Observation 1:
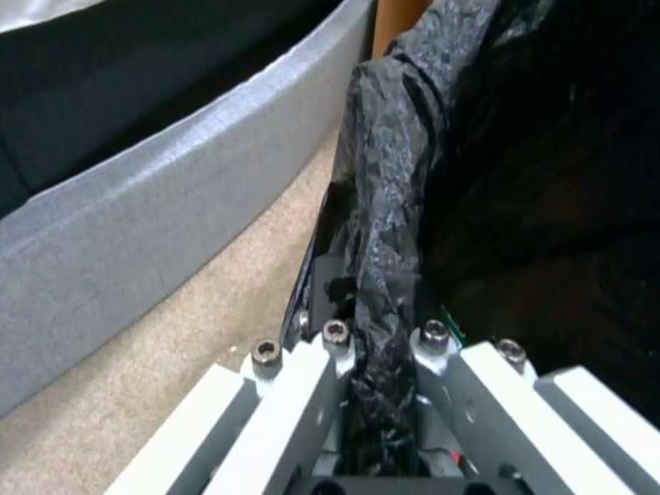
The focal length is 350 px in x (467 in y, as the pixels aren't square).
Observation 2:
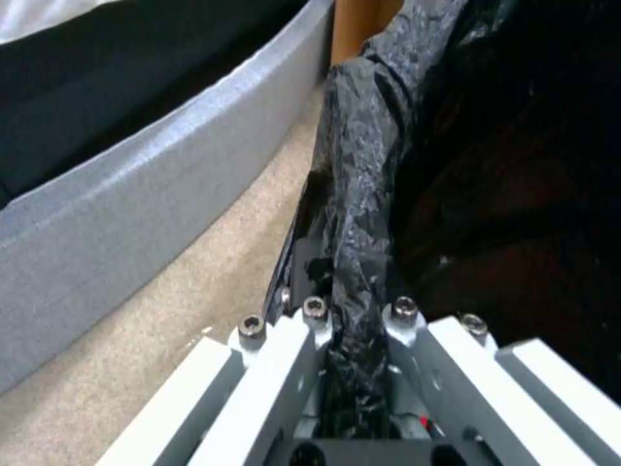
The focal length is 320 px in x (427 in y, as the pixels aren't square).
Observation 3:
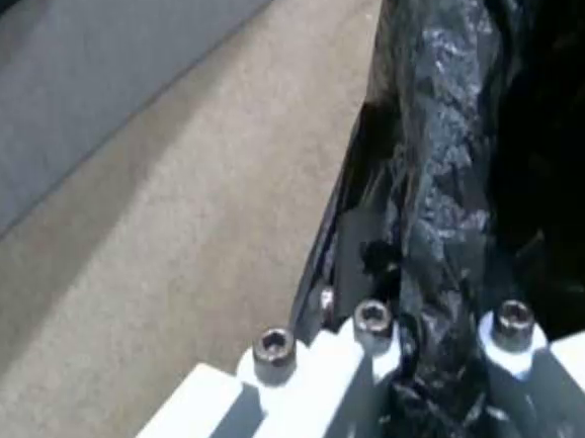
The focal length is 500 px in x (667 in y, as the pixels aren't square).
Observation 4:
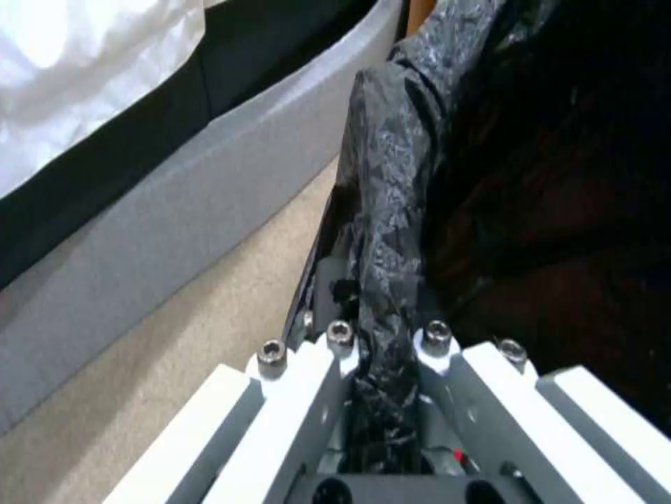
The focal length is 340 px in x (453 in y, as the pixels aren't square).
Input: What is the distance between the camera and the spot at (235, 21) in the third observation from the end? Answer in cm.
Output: Measured from the camera, the spot at (235, 21) in the third observation from the end is 54.5 centimetres away.
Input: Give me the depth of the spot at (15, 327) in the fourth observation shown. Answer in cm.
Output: The distance between the lens and the spot at (15, 327) in the fourth observation shown is 40.3 centimetres.
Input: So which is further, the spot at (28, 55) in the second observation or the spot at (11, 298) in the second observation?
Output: Out of the spot at (28, 55) in the second observation and the spot at (11, 298) in the second observation, the one further from the camera is the spot at (11, 298) in the second observation.
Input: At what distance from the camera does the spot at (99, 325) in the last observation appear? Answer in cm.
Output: The depth of the spot at (99, 325) in the last observation is 49.4 centimetres.
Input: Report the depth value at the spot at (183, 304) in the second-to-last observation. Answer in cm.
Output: Relative to the camera, the spot at (183, 304) in the second-to-last observation sits at a depth of 52.8 centimetres.
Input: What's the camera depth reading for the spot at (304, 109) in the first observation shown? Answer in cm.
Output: Measured from the camera, the spot at (304, 109) in the first observation shown is 63.8 centimetres away.
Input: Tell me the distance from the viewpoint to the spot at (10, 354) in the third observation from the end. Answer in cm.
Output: In camera coordinates, the spot at (10, 354) in the third observation from the end has a depth of 40.8 centimetres.
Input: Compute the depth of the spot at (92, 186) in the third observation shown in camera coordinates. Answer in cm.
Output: The spot at (92, 186) in the third observation shown sits 61.9 centimetres from the camera.
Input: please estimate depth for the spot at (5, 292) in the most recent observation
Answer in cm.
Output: The photo places the spot at (5, 292) in the most recent observation at a depth of 38.0 centimetres.
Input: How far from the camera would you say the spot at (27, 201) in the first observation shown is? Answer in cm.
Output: The range from the camera to the spot at (27, 201) in the first observation shown is 37.5 centimetres.
